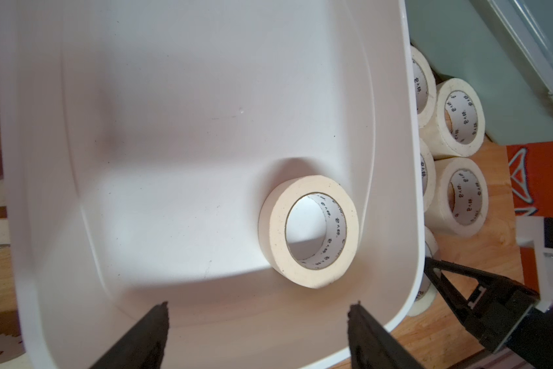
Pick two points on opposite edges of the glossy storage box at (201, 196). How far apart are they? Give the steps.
Actual size ≈ 33.4 cm
Edges: (6, 196), (421, 196)
Apparent size = 421 − 6 = 415 px
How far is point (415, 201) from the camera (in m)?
0.232
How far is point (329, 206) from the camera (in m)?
0.271
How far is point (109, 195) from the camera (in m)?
0.211
